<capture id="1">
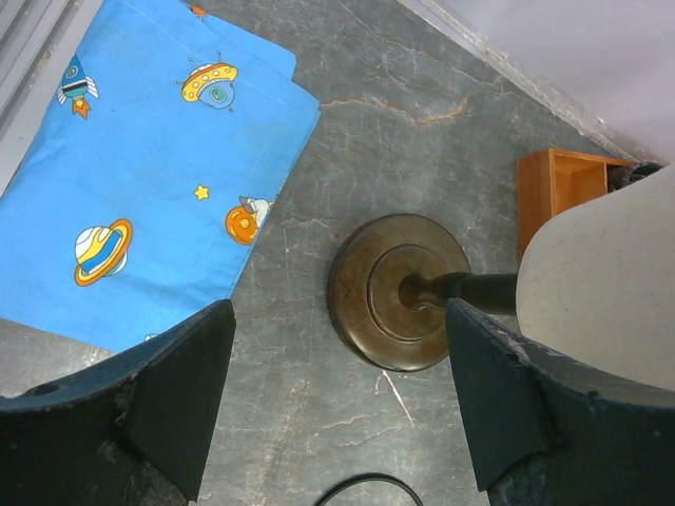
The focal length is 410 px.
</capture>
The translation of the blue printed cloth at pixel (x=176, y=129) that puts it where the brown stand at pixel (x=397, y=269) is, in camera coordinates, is 0.187 metres right, 0.117 metres down and 0.053 metres forward.
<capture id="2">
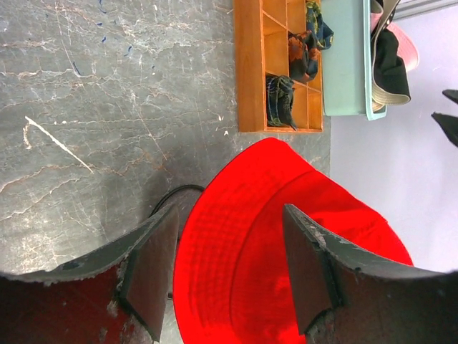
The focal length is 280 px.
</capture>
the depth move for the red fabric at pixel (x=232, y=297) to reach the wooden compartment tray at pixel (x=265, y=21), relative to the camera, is farther
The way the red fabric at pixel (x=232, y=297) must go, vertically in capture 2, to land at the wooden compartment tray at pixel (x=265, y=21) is up.
